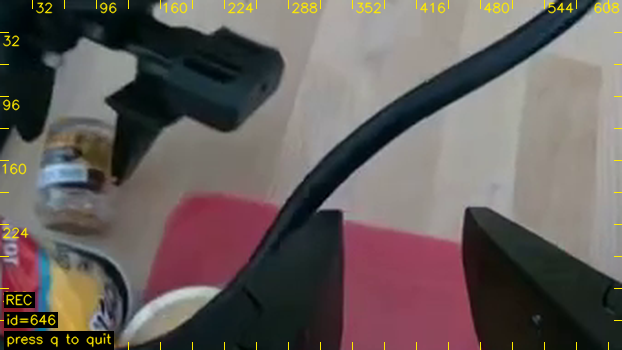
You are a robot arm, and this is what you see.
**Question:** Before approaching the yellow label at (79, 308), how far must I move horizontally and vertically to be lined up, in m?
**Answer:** left by 0.098 m / down by 0.070 m

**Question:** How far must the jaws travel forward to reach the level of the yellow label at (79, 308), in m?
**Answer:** ~0.067 m

